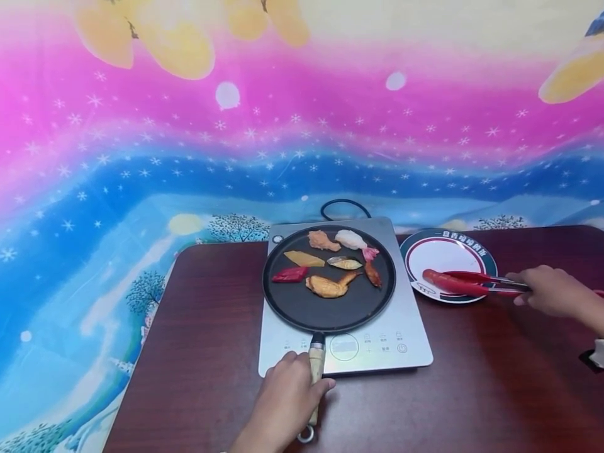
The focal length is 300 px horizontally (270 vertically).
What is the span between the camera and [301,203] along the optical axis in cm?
63.9

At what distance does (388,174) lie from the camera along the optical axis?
0.56 metres

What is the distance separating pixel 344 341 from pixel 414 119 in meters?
0.41

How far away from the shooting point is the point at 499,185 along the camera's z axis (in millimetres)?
546

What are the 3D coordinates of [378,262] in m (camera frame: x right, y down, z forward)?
(0.151, 0.079, 0.573)

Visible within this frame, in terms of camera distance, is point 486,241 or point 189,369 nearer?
point 189,369

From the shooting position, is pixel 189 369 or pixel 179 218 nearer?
pixel 189 369

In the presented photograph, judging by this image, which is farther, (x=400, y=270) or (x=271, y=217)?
(x=271, y=217)

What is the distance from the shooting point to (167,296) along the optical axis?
636 mm

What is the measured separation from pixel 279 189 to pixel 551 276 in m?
0.48

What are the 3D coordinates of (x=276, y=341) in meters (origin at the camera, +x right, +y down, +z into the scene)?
(-0.041, 0.212, 0.497)

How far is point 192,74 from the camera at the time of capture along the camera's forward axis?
0.40 m

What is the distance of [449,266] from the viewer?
608 mm

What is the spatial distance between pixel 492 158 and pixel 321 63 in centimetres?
33.1

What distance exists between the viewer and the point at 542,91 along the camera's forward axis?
366mm

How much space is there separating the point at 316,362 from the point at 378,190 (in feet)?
1.25

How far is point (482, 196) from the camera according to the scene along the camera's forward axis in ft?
1.92

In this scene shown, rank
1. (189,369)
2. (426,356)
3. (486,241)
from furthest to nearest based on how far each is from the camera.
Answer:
(486,241) > (189,369) > (426,356)

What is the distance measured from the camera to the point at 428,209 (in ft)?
2.11

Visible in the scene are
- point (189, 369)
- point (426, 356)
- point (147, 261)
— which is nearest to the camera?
point (426, 356)

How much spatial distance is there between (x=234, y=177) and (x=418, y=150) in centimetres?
33.3

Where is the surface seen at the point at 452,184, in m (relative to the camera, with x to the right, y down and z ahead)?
(0.289, -0.090, 0.547)

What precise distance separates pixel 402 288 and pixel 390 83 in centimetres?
37.9
